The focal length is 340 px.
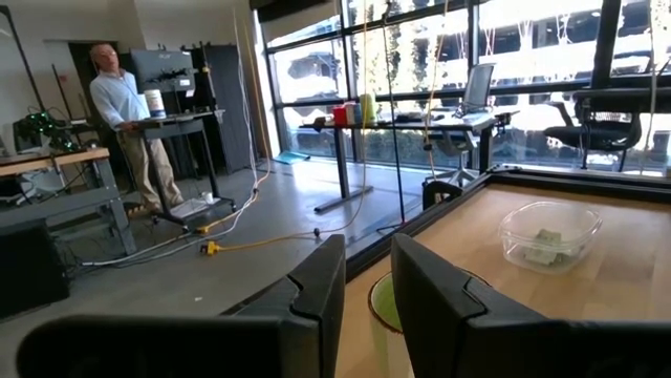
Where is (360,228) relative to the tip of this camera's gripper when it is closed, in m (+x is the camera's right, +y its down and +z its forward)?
(0.160, 0.264, 2.557)

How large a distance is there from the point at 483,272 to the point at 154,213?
3.39 m

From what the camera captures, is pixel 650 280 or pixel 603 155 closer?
pixel 650 280

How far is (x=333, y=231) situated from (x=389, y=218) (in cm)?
47.7

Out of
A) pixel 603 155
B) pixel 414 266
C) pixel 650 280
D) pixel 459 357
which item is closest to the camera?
pixel 459 357

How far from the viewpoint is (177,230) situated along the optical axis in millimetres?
3086

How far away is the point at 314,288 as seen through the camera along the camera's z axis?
7.0cm

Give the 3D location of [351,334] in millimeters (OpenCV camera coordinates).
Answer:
(14, 150, 357)

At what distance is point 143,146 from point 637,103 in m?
3.57

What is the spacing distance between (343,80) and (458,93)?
1556 millimetres

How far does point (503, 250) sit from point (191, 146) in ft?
12.10

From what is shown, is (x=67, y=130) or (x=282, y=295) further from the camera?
(x=67, y=130)

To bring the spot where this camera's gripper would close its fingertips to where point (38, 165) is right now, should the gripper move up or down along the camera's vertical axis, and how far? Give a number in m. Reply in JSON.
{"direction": "up", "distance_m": 0.174}

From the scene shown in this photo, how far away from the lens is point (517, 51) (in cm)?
292.1

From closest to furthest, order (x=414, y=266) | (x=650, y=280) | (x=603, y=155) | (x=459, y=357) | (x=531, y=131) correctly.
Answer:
(x=459, y=357) → (x=414, y=266) → (x=650, y=280) → (x=603, y=155) → (x=531, y=131)

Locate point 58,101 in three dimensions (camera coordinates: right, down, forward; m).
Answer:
(-3.970, -1.287, 4.744)

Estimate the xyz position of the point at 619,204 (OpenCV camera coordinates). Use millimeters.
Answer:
(491, 21, 586)

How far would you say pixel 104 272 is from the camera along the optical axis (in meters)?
2.46

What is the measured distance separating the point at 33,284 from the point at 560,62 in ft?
13.41

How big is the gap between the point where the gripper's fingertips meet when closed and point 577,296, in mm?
378

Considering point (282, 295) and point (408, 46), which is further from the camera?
point (408, 46)

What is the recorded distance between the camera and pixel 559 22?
2673mm

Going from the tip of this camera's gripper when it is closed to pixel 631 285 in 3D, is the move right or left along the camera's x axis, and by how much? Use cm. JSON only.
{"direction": "right", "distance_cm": 32.1}

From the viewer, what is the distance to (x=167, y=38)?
178.87 inches

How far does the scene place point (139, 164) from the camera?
3.03 m

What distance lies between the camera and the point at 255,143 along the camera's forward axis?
500.5 cm

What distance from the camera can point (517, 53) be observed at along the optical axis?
9.590 feet
